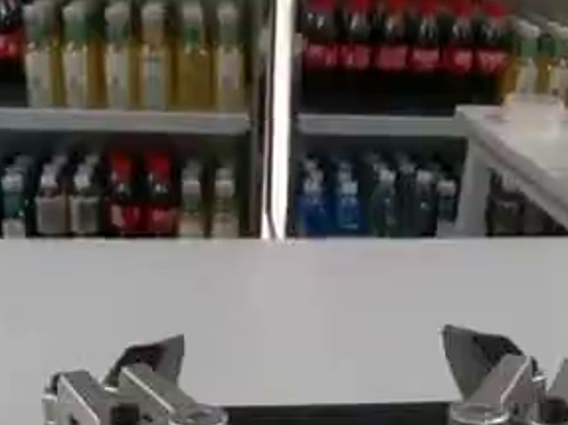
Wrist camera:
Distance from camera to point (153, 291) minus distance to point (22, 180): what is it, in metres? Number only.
-0.85
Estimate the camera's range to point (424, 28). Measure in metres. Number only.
1.31
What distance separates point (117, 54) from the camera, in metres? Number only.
1.27
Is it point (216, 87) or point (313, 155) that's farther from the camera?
point (313, 155)
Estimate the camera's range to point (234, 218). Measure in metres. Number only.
1.40
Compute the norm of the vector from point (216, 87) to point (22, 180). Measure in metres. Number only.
0.45
